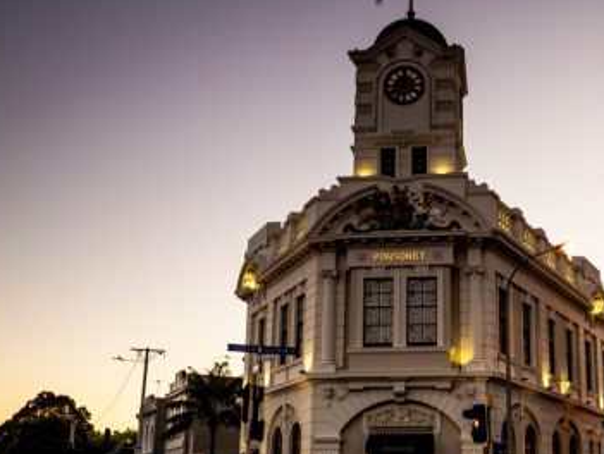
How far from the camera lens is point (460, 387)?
33.4 m

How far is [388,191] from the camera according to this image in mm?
35633

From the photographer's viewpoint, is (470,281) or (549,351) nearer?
(470,281)

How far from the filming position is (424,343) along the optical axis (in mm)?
34361

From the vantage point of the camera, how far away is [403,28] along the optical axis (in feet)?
132

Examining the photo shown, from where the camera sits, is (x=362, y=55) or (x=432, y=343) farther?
(x=362, y=55)

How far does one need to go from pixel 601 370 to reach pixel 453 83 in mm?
19453

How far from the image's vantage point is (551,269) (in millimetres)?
40792

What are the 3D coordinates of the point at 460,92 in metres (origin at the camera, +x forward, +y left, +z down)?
(40.79, -7.03, -6.02)

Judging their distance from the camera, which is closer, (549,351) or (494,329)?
(494,329)

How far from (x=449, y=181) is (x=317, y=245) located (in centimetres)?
575

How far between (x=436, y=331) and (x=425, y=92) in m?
11.0

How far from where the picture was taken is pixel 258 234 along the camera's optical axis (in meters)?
44.0

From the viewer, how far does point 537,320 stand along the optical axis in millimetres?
39341

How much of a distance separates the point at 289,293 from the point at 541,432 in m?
12.1

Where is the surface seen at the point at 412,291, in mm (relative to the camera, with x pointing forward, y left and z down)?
(35001, -4183, 2460)

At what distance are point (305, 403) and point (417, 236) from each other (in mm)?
7684

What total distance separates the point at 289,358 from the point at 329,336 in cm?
351

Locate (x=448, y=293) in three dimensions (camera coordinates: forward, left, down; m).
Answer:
(34.28, -5.46, 2.48)

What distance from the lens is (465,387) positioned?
3335 centimetres

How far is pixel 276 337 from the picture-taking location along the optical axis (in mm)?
39863
